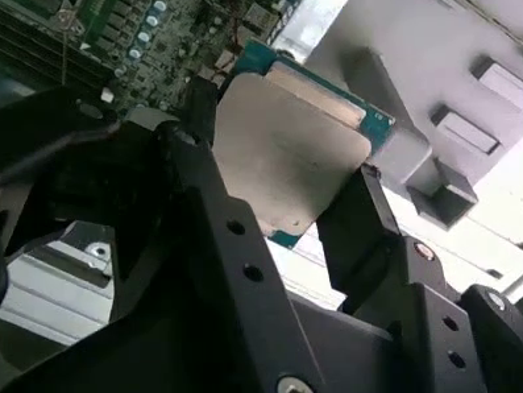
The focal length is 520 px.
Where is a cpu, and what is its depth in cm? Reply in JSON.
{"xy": [291, 153], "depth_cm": 14.0}
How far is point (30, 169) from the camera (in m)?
0.085
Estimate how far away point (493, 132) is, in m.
0.423
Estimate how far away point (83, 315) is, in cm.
55.5
